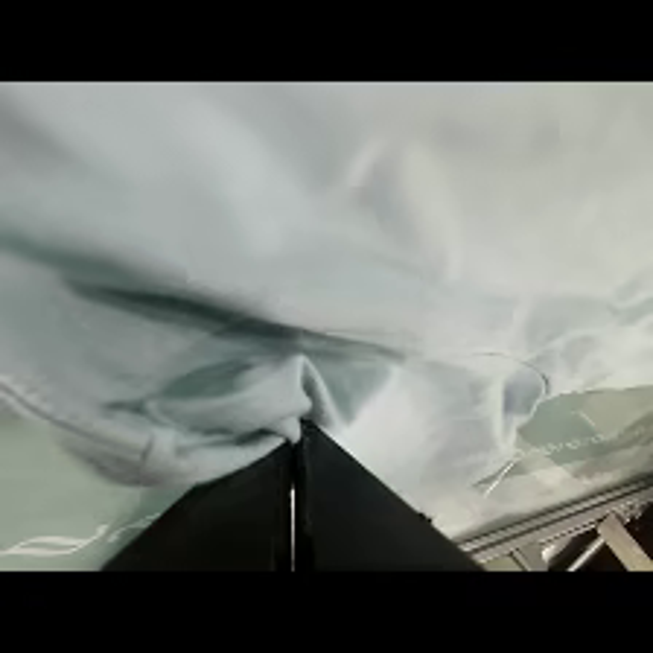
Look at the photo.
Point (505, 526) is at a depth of 16.4 inches.
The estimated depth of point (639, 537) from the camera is 22.1 inches.
